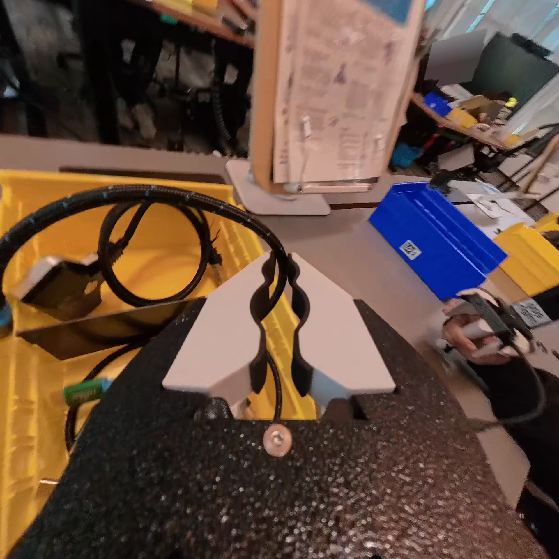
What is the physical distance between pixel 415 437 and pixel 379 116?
517mm

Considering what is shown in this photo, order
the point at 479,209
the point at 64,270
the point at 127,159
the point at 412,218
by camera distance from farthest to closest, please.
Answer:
the point at 479,209, the point at 412,218, the point at 127,159, the point at 64,270

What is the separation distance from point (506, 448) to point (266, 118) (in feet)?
2.012

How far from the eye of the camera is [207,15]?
1162 millimetres

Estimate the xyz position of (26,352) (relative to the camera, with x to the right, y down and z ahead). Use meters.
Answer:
(-0.188, 0.054, 0.174)

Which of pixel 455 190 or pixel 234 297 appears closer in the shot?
pixel 234 297

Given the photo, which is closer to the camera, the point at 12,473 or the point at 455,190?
the point at 12,473

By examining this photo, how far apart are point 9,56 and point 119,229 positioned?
1729mm

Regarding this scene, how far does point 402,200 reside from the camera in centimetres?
53.0

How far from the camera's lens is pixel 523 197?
3.289ft

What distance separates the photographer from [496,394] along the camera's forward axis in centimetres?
41.1

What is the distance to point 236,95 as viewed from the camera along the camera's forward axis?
179.5cm

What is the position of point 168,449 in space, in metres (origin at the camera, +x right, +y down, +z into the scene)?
(-0.023, 0.035, 0.048)

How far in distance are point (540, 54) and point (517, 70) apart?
347 millimetres

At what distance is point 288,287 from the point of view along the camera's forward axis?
38.7cm

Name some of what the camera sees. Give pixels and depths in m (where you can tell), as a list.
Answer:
- document stand (317, 106): 0.338 m
- yellow bin (30, 378): 0.173 m
- black braided HDMI cable (181, 193)
- blue bin (435, 242): 0.504 m

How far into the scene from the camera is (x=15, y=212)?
0.679 feet

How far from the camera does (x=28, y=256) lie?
207 mm
